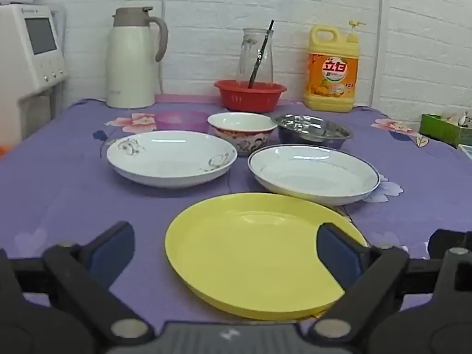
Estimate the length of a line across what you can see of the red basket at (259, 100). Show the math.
True size ≈ 14.5 cm
Opposite edges: (220, 94), (278, 99)
Size in pixels = √((278 − 220)² + (99 − 94)²) = 58 px
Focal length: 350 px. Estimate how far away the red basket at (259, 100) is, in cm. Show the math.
Depth = focal length × true size ÷ size in pixels = 350 × 14.5 ÷ 58 = 87.5 cm
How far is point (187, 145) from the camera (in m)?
0.536
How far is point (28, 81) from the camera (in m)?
0.692
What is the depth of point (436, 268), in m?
0.083
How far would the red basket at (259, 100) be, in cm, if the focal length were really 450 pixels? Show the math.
Depth = focal length × true size ÷ size in pixels = 450 × 14.5 ÷ 58 = 112.5 cm
